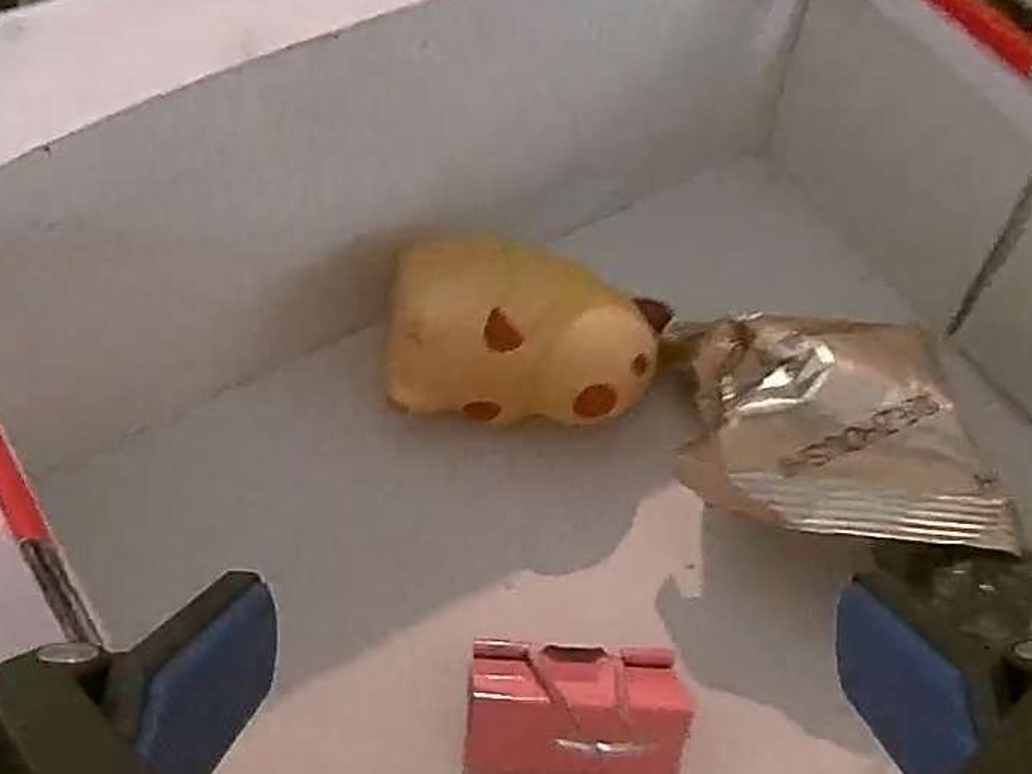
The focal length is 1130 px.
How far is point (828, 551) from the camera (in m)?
0.305
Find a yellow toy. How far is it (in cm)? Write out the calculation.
Position in the image: (498, 333)
Edge pixels: (390, 314), (659, 356)
Size in pixels = √((659 - 390)² + (356 - 314)²) = 272 px
Physical size ≈ 7.3 cm
Distance from the camera = focal length × physical size / size in pixels = 1130 × 7.3 / 272 = 30.3 cm
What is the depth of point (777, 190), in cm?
39.5
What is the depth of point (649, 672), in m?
0.269
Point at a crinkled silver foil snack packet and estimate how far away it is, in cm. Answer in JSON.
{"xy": [834, 429], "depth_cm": 27.8}
